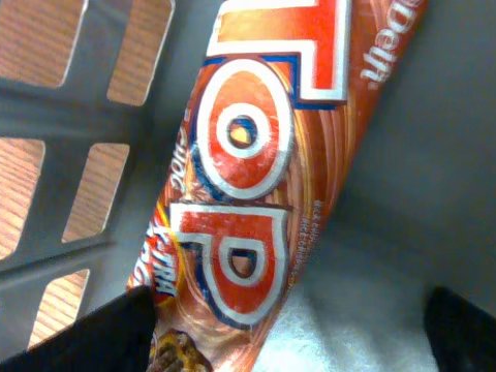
end effector approach distance the orange pack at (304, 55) - 1.3 cm
up-down alignment to the orange pack, tool frame - 6.5 cm up
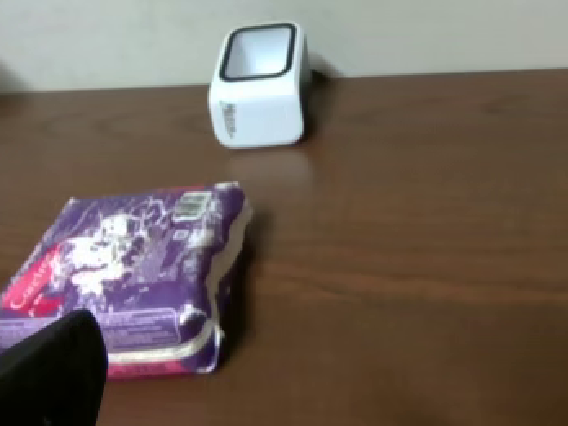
end effector approach distance the purple pack - 17.5 cm
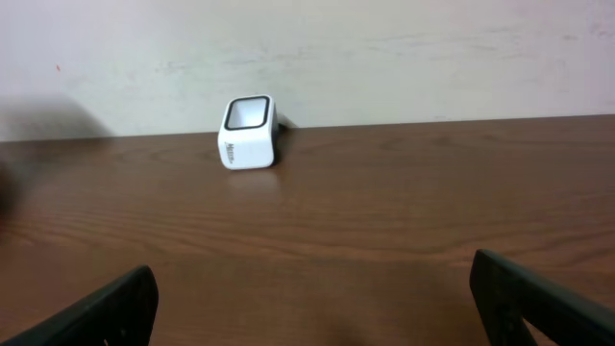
end effector approach distance the white barcode scanner - 40.5 cm
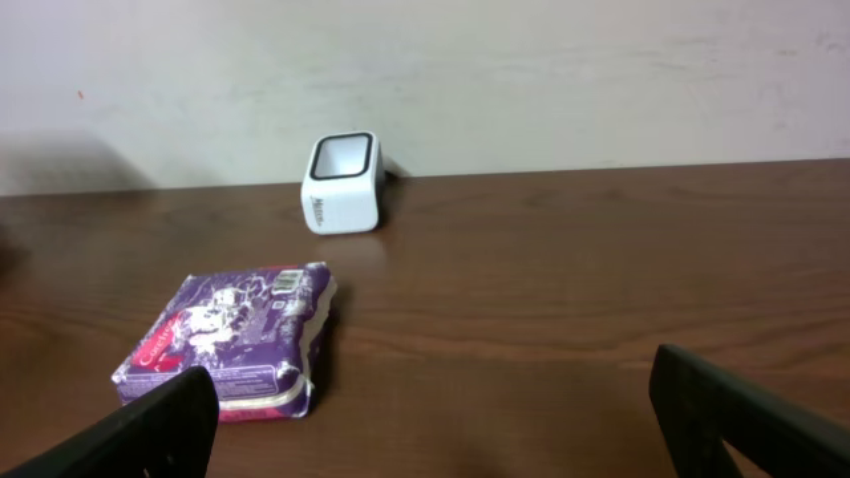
end effector approach distance the white barcode scanner - 40.5 cm
